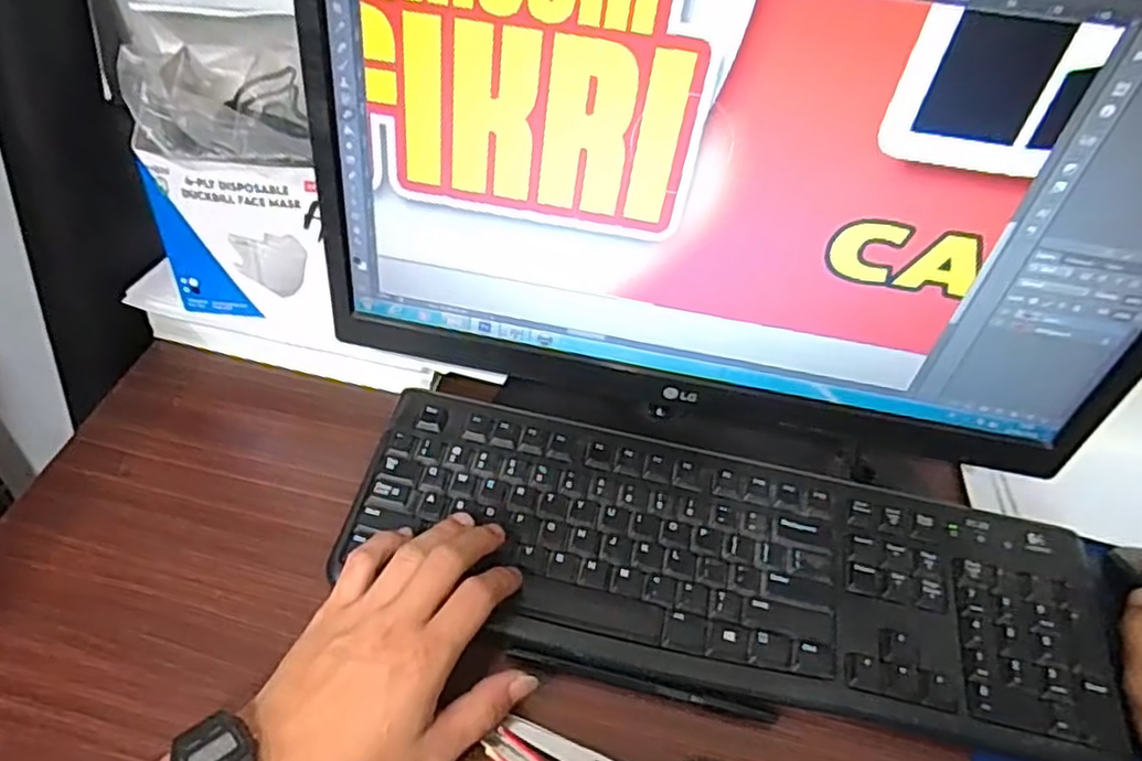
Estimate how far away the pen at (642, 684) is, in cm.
39.8
